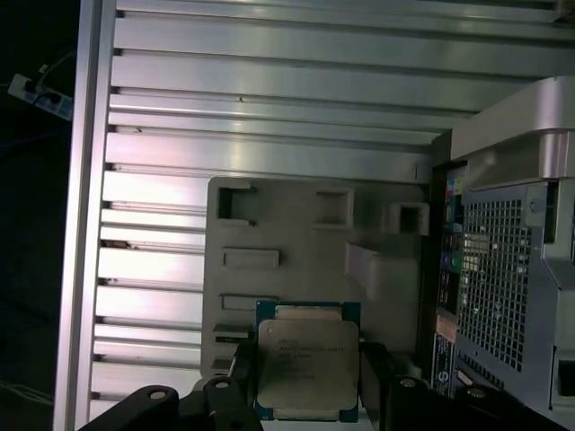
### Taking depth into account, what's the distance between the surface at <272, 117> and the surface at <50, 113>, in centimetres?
111.3

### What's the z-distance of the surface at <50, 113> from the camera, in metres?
1.147

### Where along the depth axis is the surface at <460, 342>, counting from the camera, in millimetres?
298

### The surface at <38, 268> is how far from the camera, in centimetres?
116.0

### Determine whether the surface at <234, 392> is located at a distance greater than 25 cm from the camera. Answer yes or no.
no

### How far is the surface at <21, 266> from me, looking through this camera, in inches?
45.7

